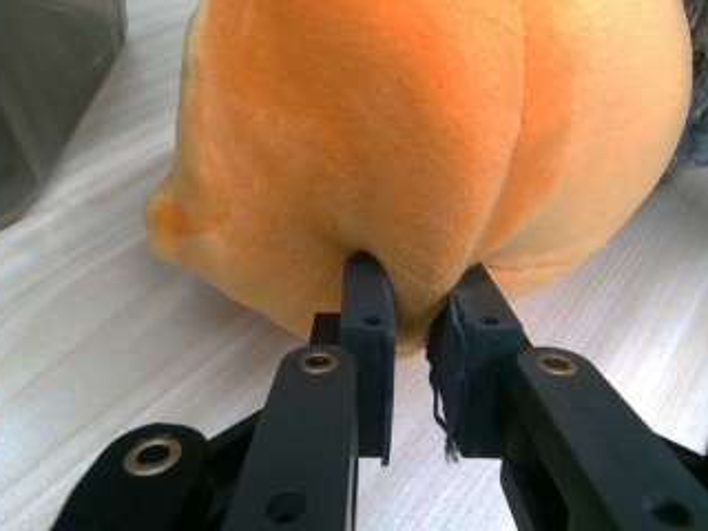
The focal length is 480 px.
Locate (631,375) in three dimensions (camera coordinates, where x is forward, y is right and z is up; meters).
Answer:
(0.176, 0.104, -0.041)

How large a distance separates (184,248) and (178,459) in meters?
0.072

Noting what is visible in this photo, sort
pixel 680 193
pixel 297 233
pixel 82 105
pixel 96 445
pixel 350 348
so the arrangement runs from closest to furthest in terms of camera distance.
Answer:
pixel 350 348, pixel 297 233, pixel 96 445, pixel 82 105, pixel 680 193

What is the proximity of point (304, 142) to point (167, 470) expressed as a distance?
5.7 centimetres

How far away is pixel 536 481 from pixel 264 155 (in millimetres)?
71

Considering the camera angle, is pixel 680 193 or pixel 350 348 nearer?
pixel 350 348

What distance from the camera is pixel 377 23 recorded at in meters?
0.071

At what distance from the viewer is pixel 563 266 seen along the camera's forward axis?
117 mm

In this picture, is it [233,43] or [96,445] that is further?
[96,445]

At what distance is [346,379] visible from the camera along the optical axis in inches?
2.68

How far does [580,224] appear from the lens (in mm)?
98

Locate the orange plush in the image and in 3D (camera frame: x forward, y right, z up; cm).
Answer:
(419, 167), at (7.9, 1.1, 1.6)

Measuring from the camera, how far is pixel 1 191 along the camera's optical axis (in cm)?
14.5

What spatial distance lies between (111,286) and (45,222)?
0.033 m

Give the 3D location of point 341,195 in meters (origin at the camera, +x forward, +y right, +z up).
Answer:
(0.089, -0.002, 0.013)

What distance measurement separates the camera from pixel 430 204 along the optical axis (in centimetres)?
8.2

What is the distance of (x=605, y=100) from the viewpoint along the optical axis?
95mm

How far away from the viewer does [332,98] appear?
81 mm
